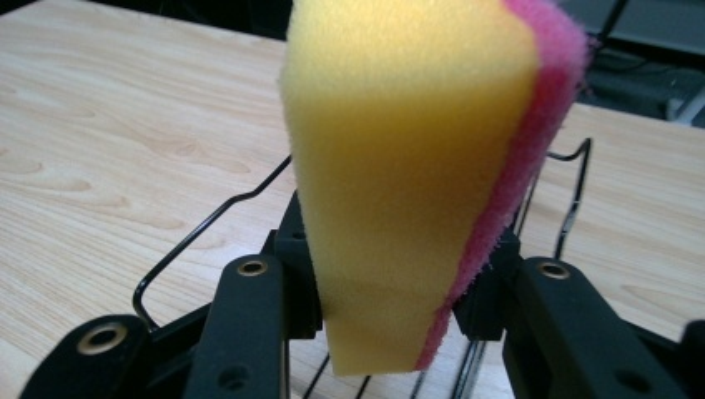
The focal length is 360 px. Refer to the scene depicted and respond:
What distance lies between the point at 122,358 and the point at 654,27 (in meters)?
1.686

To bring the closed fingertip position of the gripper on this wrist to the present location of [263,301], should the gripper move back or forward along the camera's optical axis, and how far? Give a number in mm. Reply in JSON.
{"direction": "back", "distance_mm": 50}

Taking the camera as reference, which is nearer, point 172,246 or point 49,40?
point 172,246

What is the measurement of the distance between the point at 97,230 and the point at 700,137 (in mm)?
436

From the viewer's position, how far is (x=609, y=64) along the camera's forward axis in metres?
1.559

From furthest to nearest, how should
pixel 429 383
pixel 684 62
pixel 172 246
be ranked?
pixel 684 62 → pixel 172 246 → pixel 429 383

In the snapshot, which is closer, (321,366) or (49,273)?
(321,366)

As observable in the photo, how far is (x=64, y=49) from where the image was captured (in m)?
0.387

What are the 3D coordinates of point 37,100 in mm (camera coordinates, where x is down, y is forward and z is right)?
(-89, 324, -284)

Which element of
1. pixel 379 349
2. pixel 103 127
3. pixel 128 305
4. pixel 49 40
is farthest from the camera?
pixel 49 40

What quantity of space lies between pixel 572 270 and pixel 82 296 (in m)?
0.235

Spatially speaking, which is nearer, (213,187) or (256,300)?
(256,300)

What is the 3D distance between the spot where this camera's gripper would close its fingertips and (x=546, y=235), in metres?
0.153

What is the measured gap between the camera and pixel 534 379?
0.065 metres

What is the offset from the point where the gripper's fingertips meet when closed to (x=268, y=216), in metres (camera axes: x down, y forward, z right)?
(0.005, 0.120, -0.062)

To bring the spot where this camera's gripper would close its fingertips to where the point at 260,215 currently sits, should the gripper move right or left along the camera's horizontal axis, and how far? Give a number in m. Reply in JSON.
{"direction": "left", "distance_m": 0.068}

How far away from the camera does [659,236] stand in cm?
21.6

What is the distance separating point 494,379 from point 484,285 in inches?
4.61

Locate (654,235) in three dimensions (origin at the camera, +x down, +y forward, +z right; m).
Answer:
(0.022, 0.217, 0.183)

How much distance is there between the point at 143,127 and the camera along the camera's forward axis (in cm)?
29.6

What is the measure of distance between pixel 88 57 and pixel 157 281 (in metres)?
0.308

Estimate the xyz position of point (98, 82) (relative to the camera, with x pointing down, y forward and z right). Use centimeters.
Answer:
(-11.2, 34.3, -24.2)

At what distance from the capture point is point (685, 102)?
1249 millimetres

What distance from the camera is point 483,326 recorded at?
0.267 ft

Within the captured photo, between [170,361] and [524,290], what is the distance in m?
0.065

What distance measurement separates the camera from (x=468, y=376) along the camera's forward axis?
167mm

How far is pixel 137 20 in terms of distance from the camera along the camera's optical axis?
0.431m
